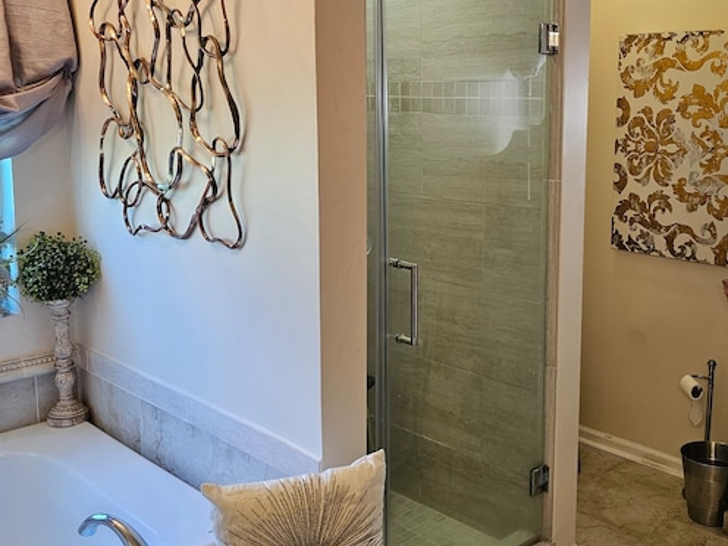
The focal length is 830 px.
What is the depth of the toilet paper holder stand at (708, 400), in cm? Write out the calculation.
Opposite edges: (712, 359), (706, 442)
Real size ≈ 35.4 cm
Apparent size = sqrt((712 - 706)^2 + (442 - 359)^2) = 83 px
Distance = focal length * real size / apparent size = 830 * 35.4 / 83 = 354.0 cm
